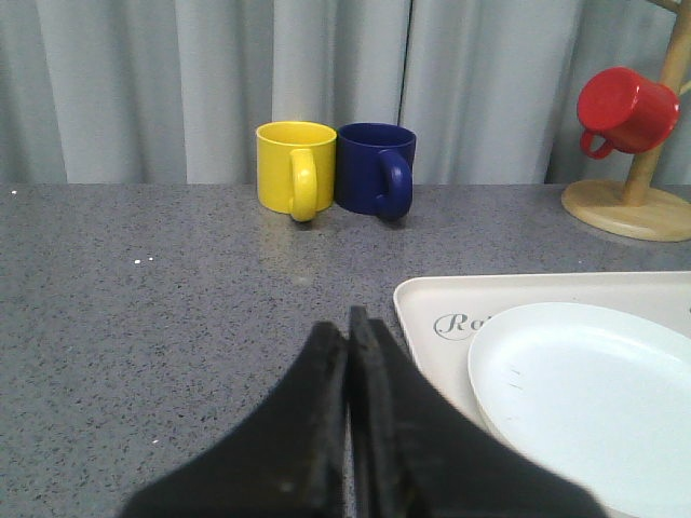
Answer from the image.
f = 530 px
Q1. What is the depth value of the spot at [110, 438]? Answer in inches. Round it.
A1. 12 in.

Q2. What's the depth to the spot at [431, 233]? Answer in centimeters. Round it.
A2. 56 cm.

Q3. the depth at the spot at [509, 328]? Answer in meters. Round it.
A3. 0.39 m.

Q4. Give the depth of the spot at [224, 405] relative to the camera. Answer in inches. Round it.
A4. 13 in.

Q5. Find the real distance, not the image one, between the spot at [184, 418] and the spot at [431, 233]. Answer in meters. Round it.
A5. 0.32 m.

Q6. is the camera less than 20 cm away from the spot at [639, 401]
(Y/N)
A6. N.

